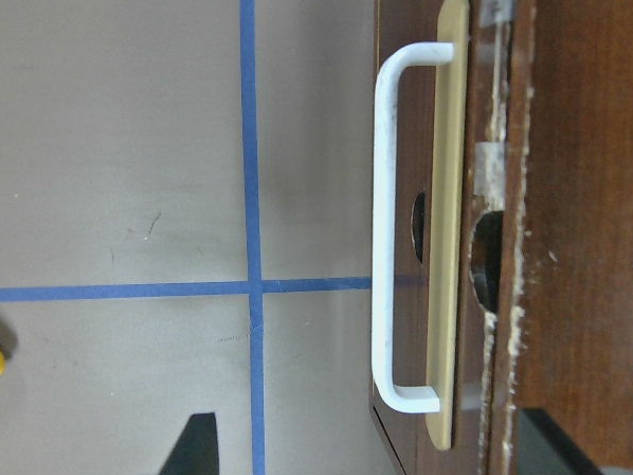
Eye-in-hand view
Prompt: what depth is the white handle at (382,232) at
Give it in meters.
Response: 0.216 meters

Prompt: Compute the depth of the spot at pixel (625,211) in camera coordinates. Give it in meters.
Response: 0.166 meters

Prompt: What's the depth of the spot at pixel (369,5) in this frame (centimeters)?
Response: 34.9 centimeters

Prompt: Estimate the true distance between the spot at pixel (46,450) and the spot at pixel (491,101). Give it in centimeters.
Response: 39.5 centimeters

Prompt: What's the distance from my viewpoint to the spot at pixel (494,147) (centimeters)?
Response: 17.3 centimeters

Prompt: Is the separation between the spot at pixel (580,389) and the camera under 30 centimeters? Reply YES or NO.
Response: YES

